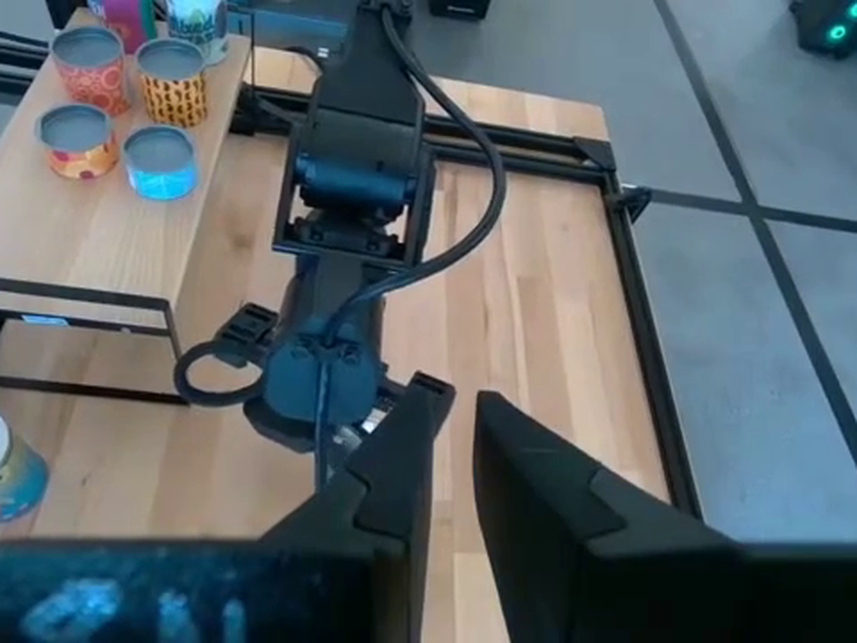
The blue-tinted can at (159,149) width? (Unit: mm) 59 mm
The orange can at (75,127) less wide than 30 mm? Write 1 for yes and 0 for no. 0
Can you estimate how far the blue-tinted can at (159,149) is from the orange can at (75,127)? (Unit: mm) 74 mm
